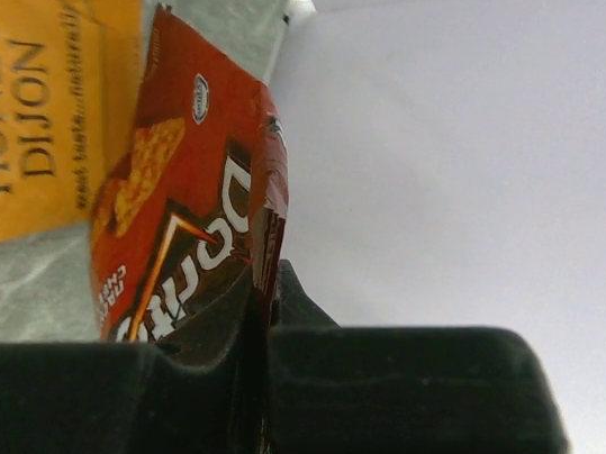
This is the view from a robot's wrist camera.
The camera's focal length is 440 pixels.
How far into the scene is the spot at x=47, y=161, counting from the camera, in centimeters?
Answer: ~25.0 cm.
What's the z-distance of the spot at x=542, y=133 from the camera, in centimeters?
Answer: ~35.2 cm.
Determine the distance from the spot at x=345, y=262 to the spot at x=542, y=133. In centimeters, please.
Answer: ~19.4 cm.
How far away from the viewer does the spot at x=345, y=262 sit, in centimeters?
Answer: ~41.1 cm.
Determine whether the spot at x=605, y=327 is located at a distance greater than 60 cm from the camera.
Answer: No.
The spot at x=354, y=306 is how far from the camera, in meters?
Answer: ~0.397 m.
